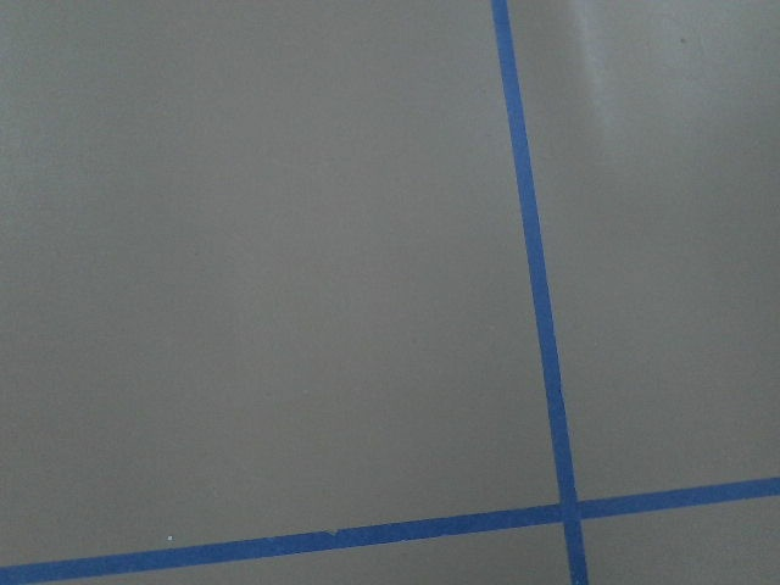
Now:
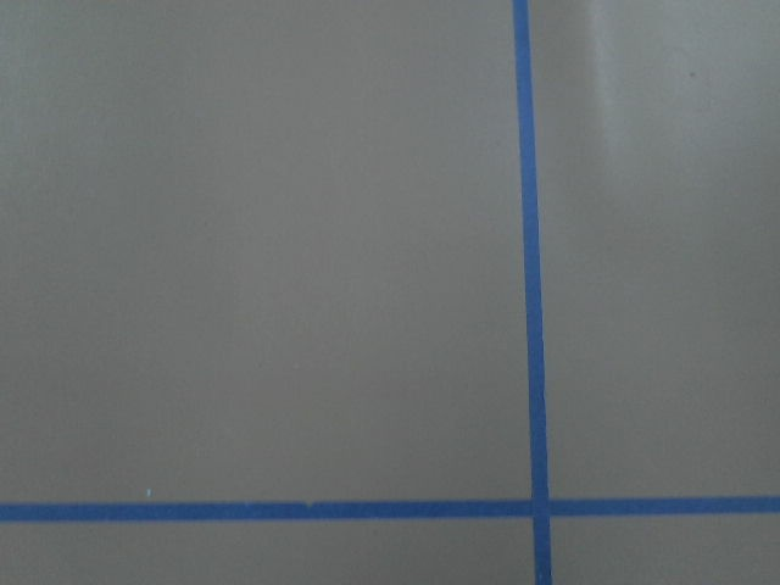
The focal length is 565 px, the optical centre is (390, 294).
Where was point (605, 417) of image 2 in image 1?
[627, 412]
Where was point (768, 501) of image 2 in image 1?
out of view
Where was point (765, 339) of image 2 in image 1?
out of view
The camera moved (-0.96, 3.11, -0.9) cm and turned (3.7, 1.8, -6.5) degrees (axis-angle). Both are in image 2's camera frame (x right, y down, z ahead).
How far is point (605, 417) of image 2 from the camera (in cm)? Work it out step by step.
Same point in image 1: (627, 412)
Lens distortion: small
Without the rotation = (627, 412) rotated by (-3.7, -1.8, 6.5) degrees = (593, 474)
Parallax in y = 474 - 417 = 57 px
Pixels from centre = 474 - 294 = 180 px
Depth = (focal length × move down - pixels from centre × move ahead) / parallax = (565 × 3.11 - 180 × (-0.9)) / 57 = (1757.15 - (-162)) / 57 = 1919.15 / 57 = 33.7 cm
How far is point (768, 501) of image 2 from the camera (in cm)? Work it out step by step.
Same point in image 1: out of view, so can't triangulate
Depth by eye ≈ 33.2 cm
